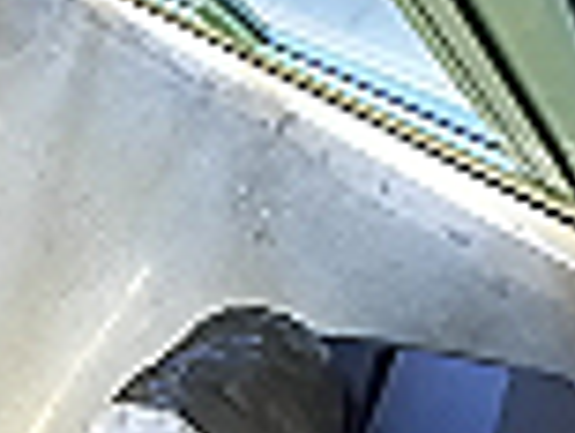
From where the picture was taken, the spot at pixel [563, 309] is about 105 cm away.
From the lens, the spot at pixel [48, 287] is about 182 cm away.
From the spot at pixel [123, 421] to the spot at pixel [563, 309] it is 69 cm.
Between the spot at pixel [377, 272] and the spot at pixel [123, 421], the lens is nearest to the spot at pixel [123, 421].
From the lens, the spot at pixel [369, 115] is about 137 cm away.
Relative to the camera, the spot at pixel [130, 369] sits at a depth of 153 cm.
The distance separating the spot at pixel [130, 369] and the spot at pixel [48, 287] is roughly 44 cm.
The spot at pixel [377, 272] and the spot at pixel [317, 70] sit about 46 cm from each other.
